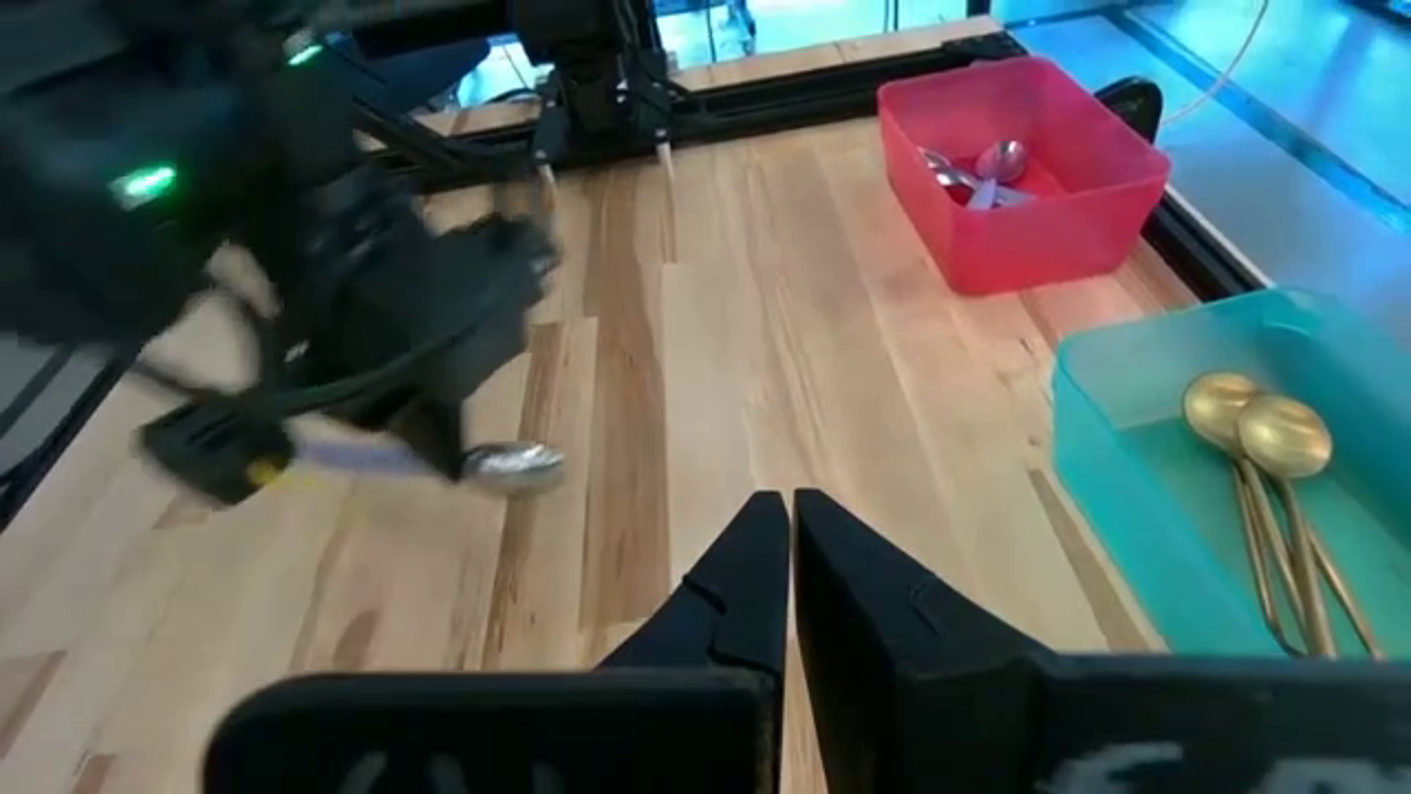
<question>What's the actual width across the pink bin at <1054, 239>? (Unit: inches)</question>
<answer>6.1 inches</answer>
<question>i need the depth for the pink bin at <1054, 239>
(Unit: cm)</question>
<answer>41.1 centimetres</answer>
